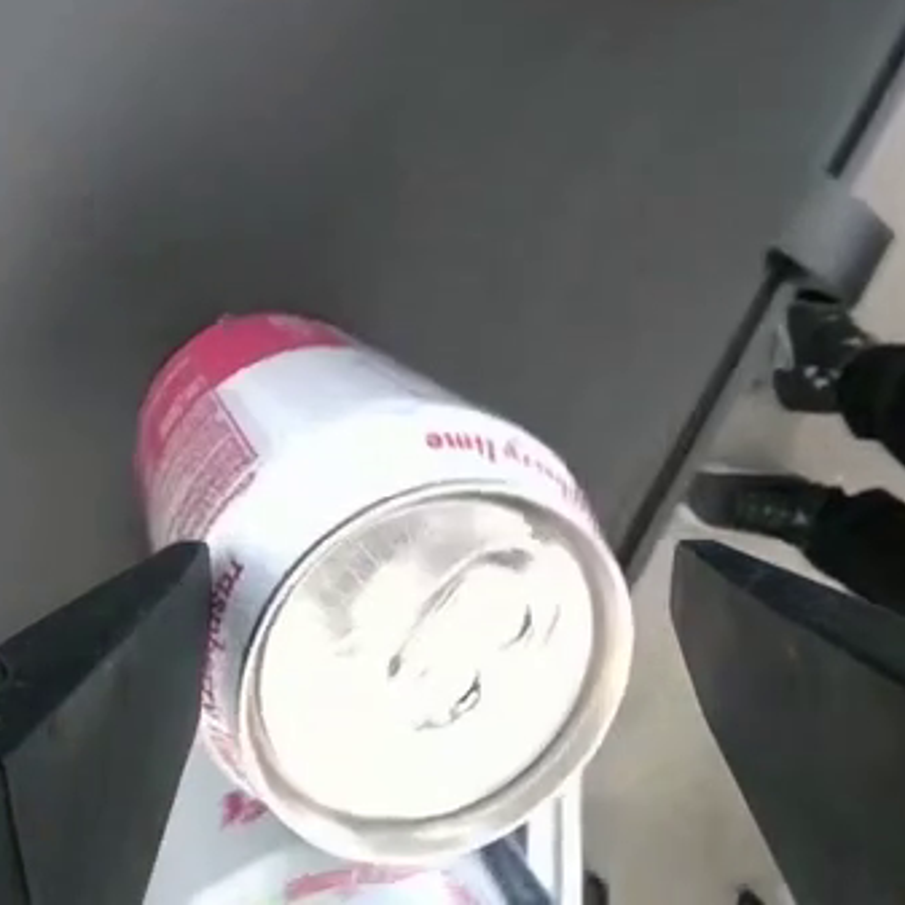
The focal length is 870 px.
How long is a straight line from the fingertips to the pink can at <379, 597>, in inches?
0.3 in
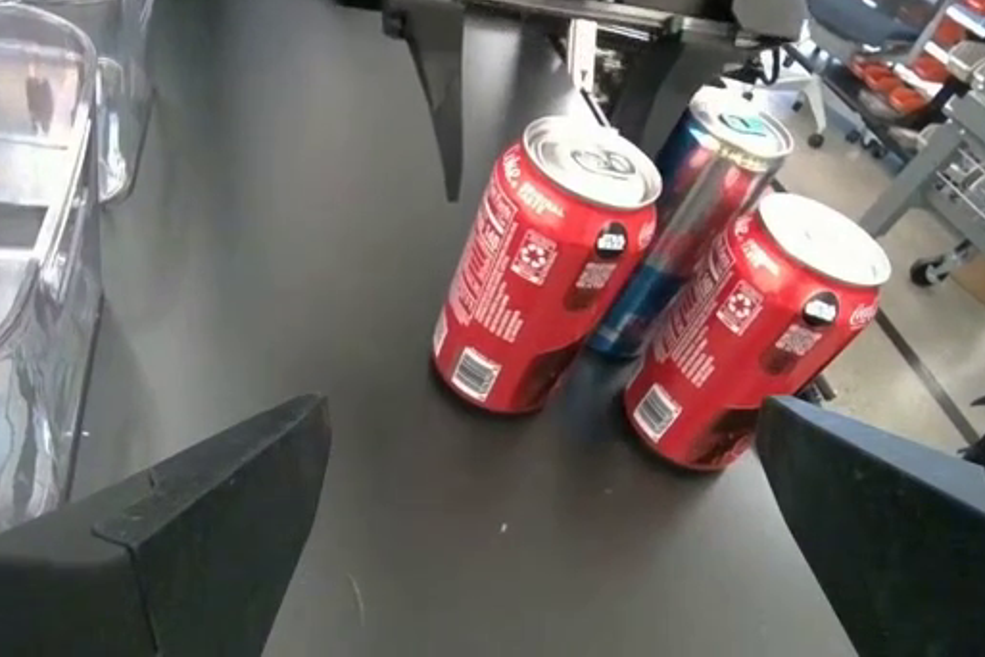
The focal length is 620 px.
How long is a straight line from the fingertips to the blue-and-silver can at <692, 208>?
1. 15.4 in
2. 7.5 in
2
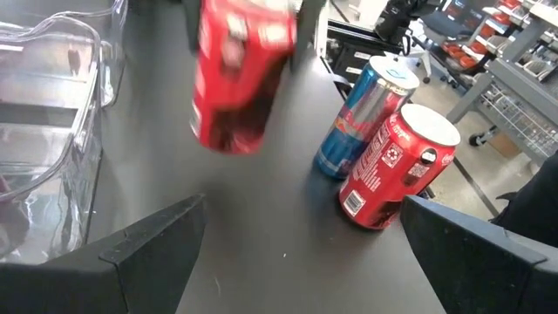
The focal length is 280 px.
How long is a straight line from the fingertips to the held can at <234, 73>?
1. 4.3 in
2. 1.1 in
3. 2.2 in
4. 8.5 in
1
